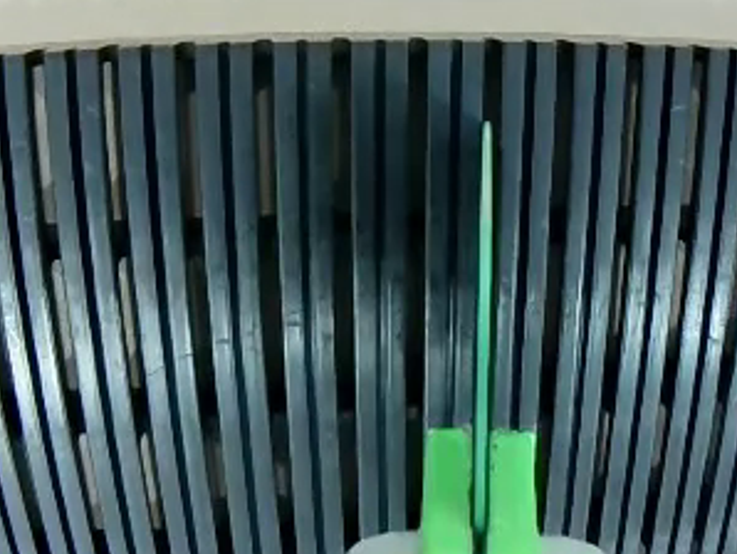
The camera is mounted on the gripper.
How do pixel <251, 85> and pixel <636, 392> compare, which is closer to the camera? pixel <251, 85>
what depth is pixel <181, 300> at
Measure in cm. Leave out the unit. 19.0
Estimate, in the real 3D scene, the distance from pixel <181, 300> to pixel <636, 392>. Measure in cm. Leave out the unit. 11.1
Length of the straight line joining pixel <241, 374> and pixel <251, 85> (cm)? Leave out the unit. 6.5
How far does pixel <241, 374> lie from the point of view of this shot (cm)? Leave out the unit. 19.9
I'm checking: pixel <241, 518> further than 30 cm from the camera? Nope.
